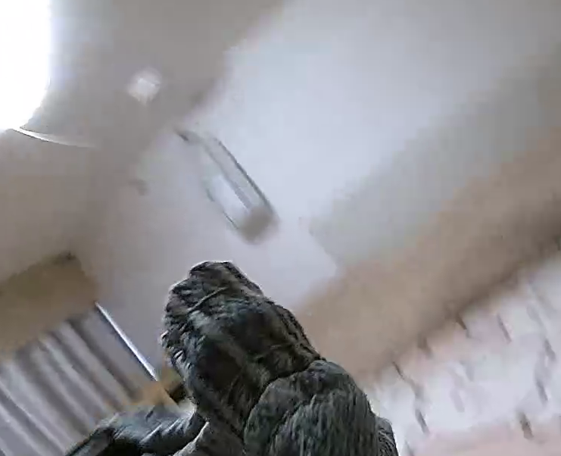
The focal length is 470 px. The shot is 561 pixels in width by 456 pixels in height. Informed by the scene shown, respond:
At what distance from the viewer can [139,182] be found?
5.250ft

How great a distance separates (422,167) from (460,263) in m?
0.371

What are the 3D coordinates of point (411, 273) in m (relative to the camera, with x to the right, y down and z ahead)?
(0.323, 0.107, 1.125)

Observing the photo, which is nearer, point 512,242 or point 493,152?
point 512,242

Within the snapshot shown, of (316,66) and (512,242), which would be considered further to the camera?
(316,66)

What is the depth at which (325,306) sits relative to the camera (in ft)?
4.358

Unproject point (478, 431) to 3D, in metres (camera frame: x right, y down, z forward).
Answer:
(0.299, 0.293, 0.605)

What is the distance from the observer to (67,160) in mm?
1250

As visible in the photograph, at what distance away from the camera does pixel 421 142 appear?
4.190 feet

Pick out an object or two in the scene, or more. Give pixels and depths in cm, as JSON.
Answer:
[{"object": "white ceiling light", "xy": [1, 21], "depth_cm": 65.2}]

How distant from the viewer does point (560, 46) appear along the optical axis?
1.085 meters

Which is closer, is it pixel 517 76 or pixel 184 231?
pixel 517 76

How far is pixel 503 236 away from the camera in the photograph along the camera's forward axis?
3.202 ft

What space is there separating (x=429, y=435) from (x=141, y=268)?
1.259 m

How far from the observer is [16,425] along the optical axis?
116.9cm

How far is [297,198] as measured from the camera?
1.433 meters

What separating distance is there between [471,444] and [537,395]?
0.407ft

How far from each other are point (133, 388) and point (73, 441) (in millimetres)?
354
